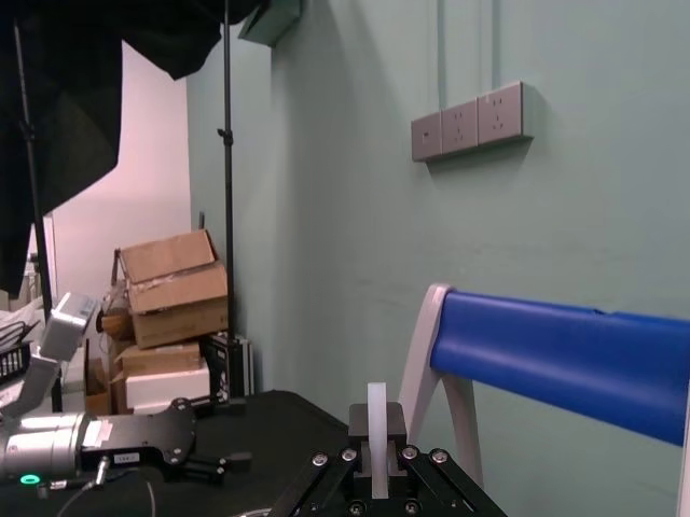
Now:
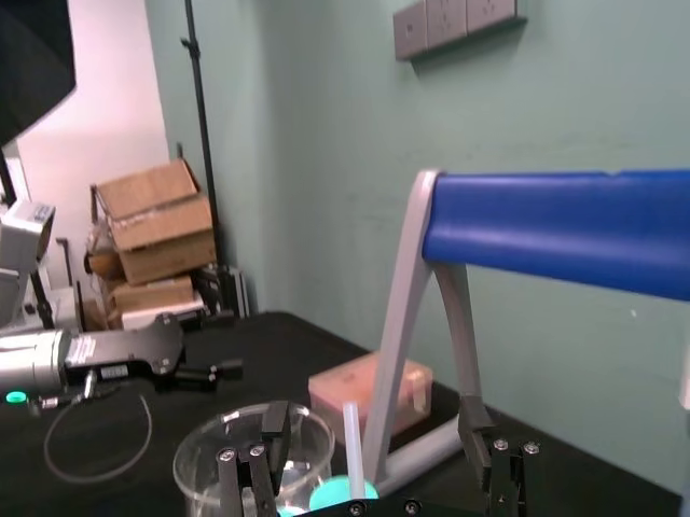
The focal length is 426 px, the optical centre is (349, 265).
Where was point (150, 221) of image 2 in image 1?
[167, 286]
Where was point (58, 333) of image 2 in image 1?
[80, 416]
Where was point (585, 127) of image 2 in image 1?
[588, 237]
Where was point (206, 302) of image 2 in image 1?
[211, 369]
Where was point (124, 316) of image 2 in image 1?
[129, 379]
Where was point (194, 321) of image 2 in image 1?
[207, 407]
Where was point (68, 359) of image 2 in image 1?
[85, 442]
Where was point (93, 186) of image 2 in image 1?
[117, 250]
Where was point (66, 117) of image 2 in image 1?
[100, 184]
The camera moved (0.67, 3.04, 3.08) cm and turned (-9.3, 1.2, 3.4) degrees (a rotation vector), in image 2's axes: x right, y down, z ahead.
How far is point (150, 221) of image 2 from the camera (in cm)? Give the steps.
Same point in image 1: (167, 286)
Lens distortion: small
Corrected for the turn = (167, 286) rotated by (9.3, -1.2, -3.4) degrees = (155, 228)
Disparity in y = 228 - 221 = 7 px, too small to triangulate
Depth: about 168.4 cm
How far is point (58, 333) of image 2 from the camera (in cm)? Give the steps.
Same point in image 1: (80, 416)
Lens distortion: small
Corrected for the turn = (80, 416) rotated by (9.3, -1.2, -3.4) degrees = (87, 358)
Disparity in x = 87 - 58 = 29 px
Pixels from centre = 87 - 349 = -262 px
Depth = (focal length * move right - pixels from centre * move ahead) / disparity = (426 * 0.67 - (-262) * 3.08) / 29 = (285.42 - (-806.96)) / 29 = 1092.38 / 29 = 37.7 cm
